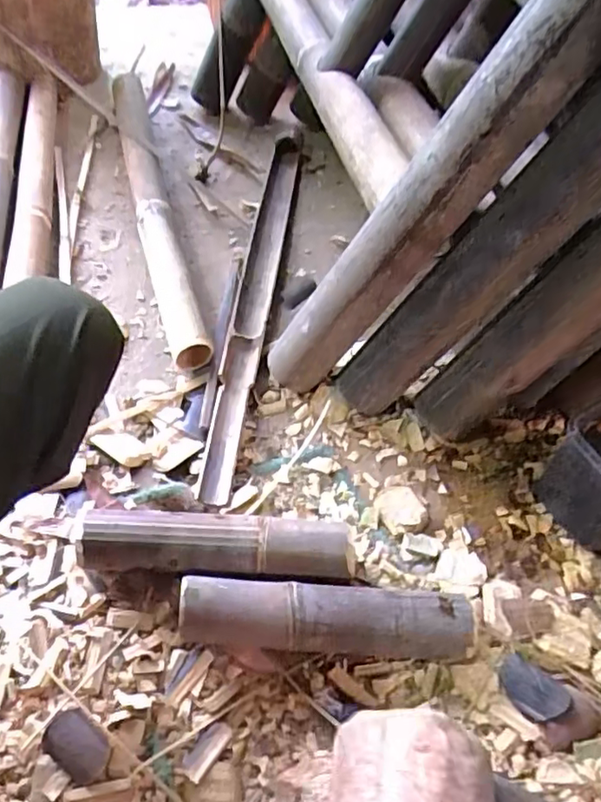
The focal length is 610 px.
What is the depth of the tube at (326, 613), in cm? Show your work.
Opposite edges: (179, 610), (475, 629)
Physical size ≈ 27.3 cm
Size in the image = √((475 − 179)² + (629 − 610)²) = 297 px
Distance from the camera = focal length × physical size ÷ size in the image = 610 × 27.3 ÷ 297 = 56.1 cm
